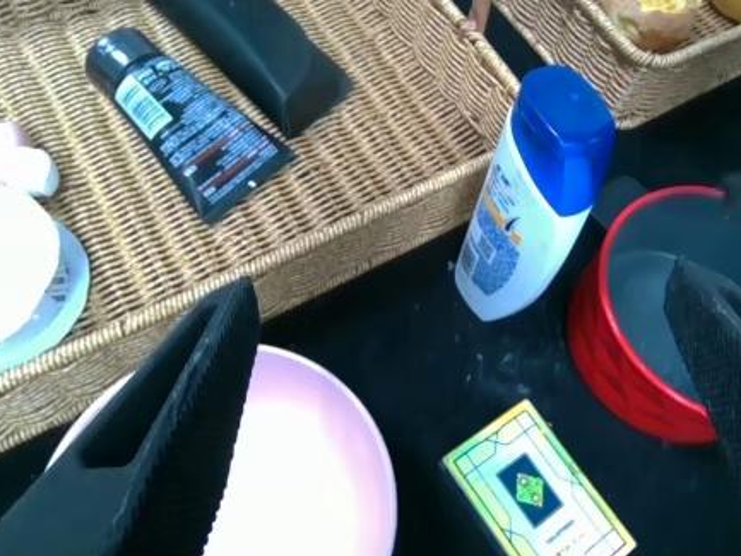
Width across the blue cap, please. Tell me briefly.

The blue cap has a width of 3.7 cm.

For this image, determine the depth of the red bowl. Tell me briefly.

The depth of the red bowl is 35.8 cm.

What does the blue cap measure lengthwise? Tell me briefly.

Along its longest axis, the blue cap measures 5.7 cm.

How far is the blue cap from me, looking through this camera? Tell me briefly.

The blue cap sits 21.5 cm from the camera.

